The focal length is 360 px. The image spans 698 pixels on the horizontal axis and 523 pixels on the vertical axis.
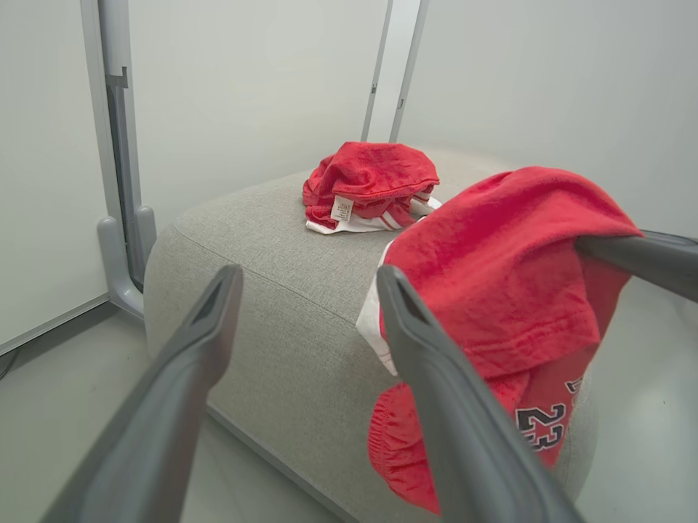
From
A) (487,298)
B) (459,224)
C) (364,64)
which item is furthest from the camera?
(364,64)

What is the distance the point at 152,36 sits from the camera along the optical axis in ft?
1.869

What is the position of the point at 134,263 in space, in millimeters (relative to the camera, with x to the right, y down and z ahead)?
(-462, 5, 724)

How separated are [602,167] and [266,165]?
1011 mm

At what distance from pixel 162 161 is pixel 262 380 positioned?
1.757 ft

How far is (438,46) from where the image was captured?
1.182 metres

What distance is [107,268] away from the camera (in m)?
0.664

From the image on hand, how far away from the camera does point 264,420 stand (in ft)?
1.368

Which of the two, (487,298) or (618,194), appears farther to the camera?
(618,194)

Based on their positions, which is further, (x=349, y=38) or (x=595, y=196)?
(x=349, y=38)

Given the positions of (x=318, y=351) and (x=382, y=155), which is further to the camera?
(x=382, y=155)

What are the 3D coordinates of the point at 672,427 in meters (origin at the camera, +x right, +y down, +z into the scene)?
(0.658, 0.338, 0.740)

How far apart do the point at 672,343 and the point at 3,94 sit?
1538 millimetres

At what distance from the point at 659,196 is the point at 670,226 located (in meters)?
0.097

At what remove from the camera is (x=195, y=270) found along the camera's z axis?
1.366 feet

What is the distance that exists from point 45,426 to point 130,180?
0.443 meters

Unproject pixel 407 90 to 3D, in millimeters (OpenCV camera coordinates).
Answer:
(216, -631, 1296)

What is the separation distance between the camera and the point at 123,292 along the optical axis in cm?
70.0

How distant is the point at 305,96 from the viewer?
1027 millimetres

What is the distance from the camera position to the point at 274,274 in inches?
15.14

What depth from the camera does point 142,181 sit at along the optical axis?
670mm

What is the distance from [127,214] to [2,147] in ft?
0.806

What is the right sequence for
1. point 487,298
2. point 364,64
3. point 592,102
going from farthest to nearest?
1. point 364,64
2. point 592,102
3. point 487,298
